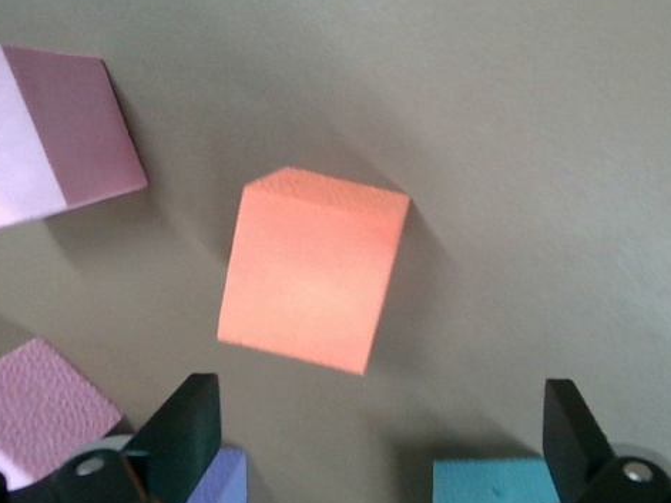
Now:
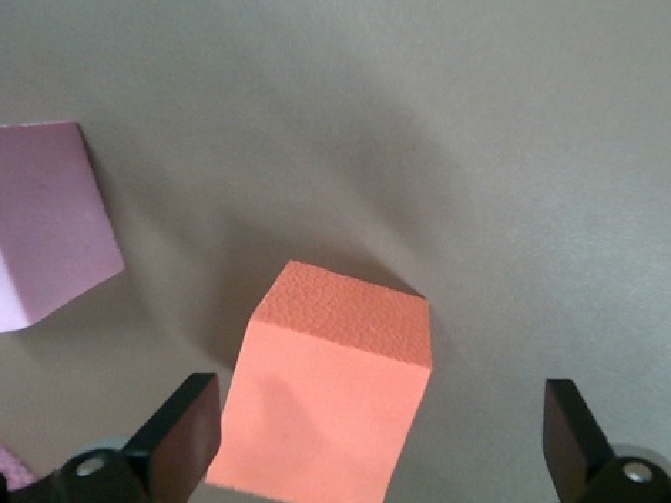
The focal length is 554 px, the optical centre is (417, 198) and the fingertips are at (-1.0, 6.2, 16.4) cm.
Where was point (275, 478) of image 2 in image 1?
[275, 331]
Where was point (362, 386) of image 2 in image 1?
[342, 241]
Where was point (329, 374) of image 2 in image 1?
[313, 232]
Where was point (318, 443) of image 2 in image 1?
[309, 298]
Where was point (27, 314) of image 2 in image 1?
[67, 199]
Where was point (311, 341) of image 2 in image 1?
[296, 202]
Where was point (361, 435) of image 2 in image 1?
[345, 287]
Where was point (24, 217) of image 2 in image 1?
[61, 124]
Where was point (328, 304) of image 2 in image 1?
[315, 187]
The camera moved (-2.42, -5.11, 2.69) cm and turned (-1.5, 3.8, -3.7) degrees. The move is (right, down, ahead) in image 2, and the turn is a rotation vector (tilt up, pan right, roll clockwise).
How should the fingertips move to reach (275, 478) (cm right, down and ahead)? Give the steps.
Same point in image 1: (275, 331)
Lens distortion: small
Corrected for the turn = (275, 331) rotated by (1.5, -3.8, 3.7) degrees = (228, 308)
Disparity in y = 308 - 478 = -170 px
Pixels from centre = 308 - 198 = 110 px
Depth = (focal length × move down - pixels from centre × move ahead) / disparity = (554 × (-5.11) - 110 × 2.69) / (-170) = (-2830.94 - 295.9) / (-170) = -3126.84 / (-170) = 18.4 cm
Right of the camera = (x - centre x) × depth / focal length = (275 - 417) × 18.4 / 554 = -4.7 cm
Down from the camera = (y - centre y) × depth / focal length = (478 - 198) × 18.4 / 554 = 9.3 cm
Offset = (right, down, depth) - fingertips = (-4.7, 9.3, 18.4) - (-1.0, 6.2, 16.4) = (-3.7, 3.1, 2.0) cm
Between the fingers? no
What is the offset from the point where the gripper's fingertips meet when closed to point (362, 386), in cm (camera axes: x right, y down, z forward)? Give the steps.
Same point in image 1: (342, 241)
Lens distortion: small
Corrected for the turn = (342, 241) rotated by (1.5, -3.8, 3.7) degrees = (302, 221)
Disparity in y = 221 - 386 = -165 px
Pixels from centre = 221 - 198 = 23 px
Depth = (focal length × move down - pixels from centre × move ahead) / disparity = (554 × (-5.11) - 23 × 2.69) / (-165) = (-2830.94 - 61.87) / (-165) = -2892.81 / (-165) = 17.5 cm
Right of the camera = (x - centre x) × depth / focal length = (362 - 417) × 17.5 / 554 = -1.7 cm
Down from the camera = (y - centre y) × depth / focal length = (386 - 198) × 17.5 / 554 = 5.9 cm
Offset = (right, down, depth) - fingertips = (-1.7, 5.9, 17.5) - (-1.0, 6.2, 16.4) = (-0.7, -0.3, 1.1) cm
Between the fingers? maybe
